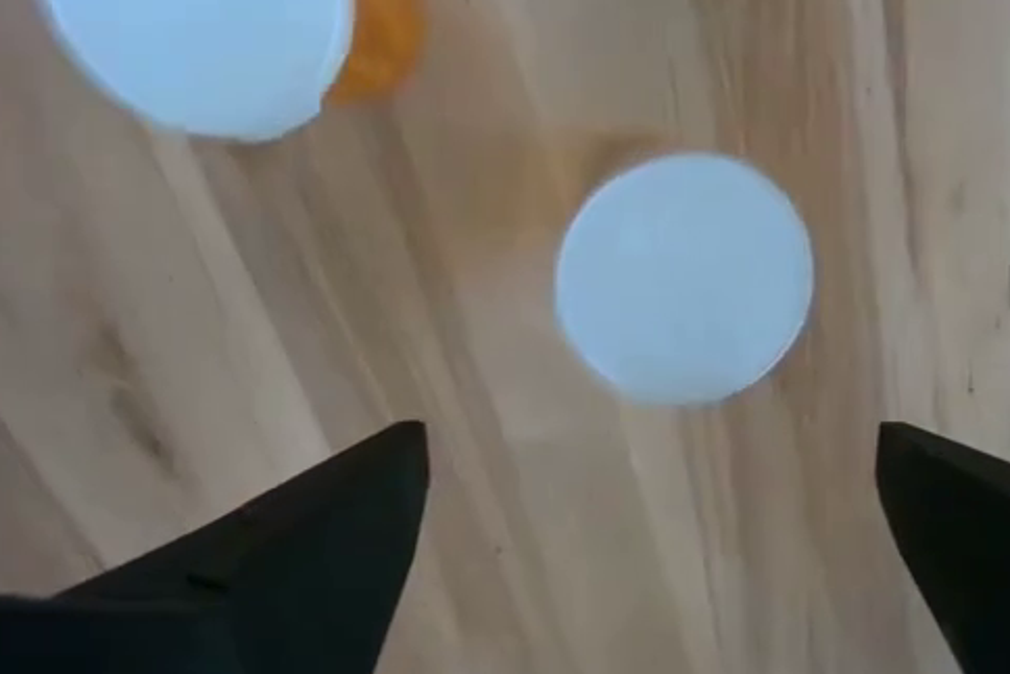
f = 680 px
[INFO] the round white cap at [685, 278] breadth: 4.4 cm.
